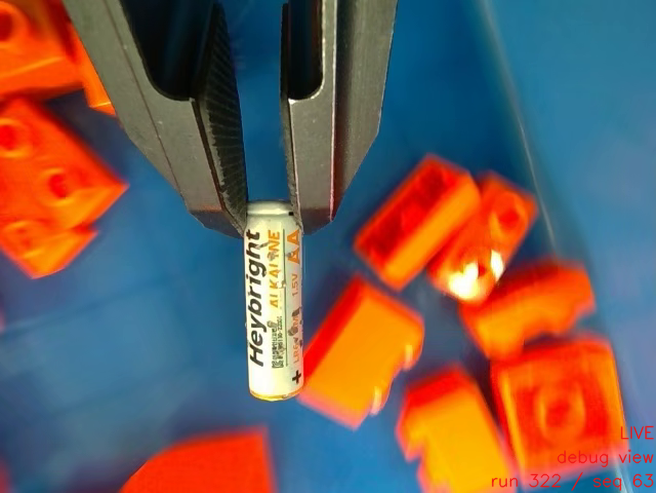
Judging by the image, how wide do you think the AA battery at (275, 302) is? 1.3 cm.
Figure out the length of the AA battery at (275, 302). 5.0 cm.
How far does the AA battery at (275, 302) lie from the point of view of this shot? 9.9 cm.
